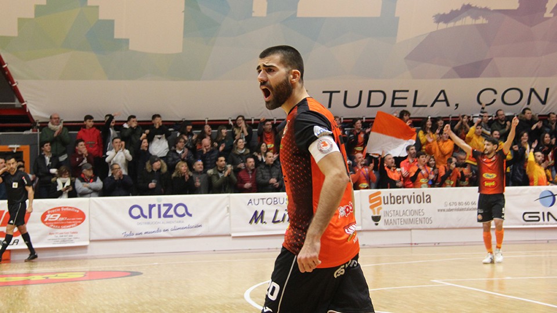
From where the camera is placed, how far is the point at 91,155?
16.9 m

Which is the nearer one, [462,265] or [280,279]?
[280,279]

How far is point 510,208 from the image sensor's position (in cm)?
1662

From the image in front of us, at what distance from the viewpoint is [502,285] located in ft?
28.8

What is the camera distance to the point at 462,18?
19.1m

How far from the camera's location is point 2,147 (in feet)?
58.5

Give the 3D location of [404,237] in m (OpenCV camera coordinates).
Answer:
(3.46, 2.23, 16.23)

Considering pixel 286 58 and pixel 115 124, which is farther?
pixel 115 124

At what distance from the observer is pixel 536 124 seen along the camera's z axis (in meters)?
19.5

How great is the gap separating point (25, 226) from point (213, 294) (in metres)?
7.23

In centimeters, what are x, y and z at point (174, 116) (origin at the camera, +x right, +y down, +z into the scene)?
(-348, -135, 1966)

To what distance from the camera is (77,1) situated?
55.0ft

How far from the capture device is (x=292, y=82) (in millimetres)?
3625

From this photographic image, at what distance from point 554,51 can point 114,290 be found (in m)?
17.6

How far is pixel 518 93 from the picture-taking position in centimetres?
2128

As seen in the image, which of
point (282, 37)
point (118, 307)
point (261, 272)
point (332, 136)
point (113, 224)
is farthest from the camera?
point (282, 37)

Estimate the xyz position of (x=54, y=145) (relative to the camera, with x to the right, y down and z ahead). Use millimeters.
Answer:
(-6484, -311, 17078)

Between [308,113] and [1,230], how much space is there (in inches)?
498

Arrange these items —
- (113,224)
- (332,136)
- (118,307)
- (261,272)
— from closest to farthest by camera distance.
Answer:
(332,136) → (118,307) → (261,272) → (113,224)

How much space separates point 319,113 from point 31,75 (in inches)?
651

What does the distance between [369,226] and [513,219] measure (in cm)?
424

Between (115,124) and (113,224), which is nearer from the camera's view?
(113,224)

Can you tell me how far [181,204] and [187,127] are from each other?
353cm
